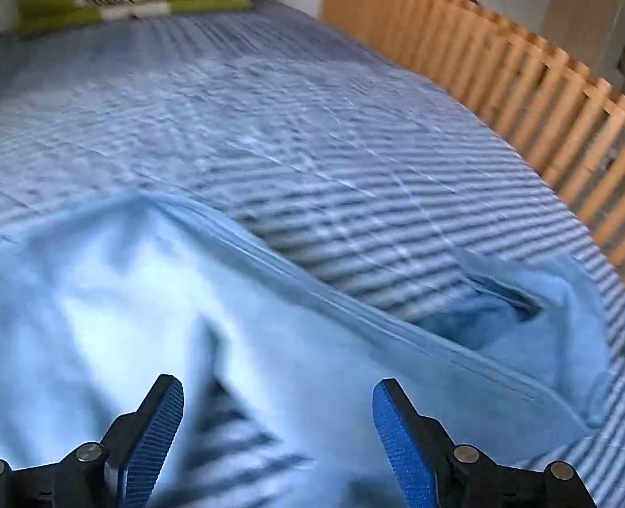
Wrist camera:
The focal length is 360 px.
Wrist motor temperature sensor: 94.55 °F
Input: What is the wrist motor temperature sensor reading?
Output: The wrist motor temperature sensor reads 94.55 °F.
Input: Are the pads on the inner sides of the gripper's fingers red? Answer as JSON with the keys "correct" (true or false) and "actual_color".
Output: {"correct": false, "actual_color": "blue"}
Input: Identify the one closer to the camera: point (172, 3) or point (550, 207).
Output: point (550, 207)
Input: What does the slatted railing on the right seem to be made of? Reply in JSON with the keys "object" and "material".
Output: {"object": "slatted railing", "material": "wood"}
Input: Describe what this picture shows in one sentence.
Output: A gripper with two fingers is held over a crumpled light blue piece of clothing or cloth on a striped bed, with a slatted railing to the right and something green at the far end.
